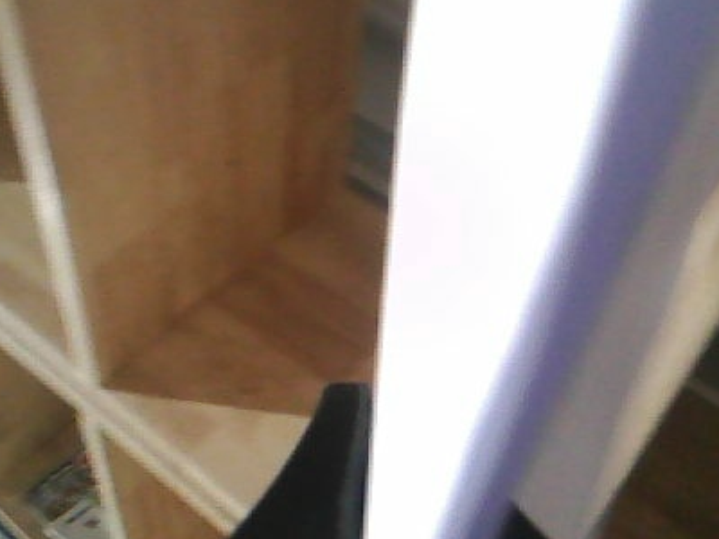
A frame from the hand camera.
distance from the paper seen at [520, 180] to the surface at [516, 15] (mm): 13
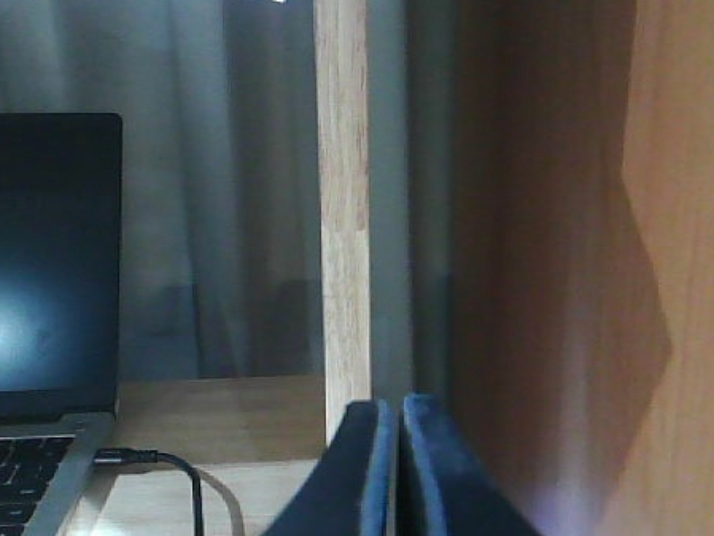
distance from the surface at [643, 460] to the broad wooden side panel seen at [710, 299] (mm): 98
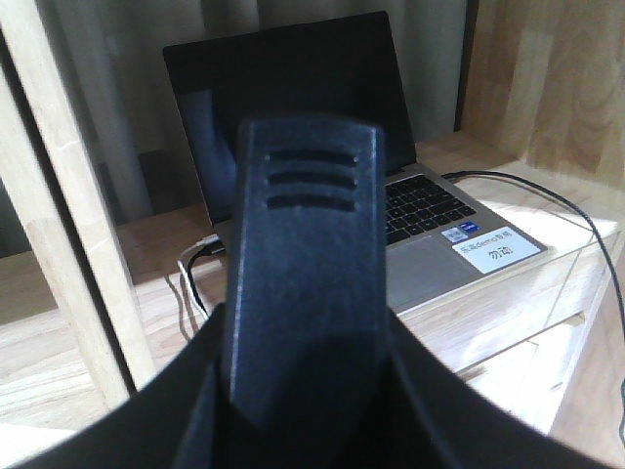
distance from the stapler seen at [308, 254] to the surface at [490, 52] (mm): 725
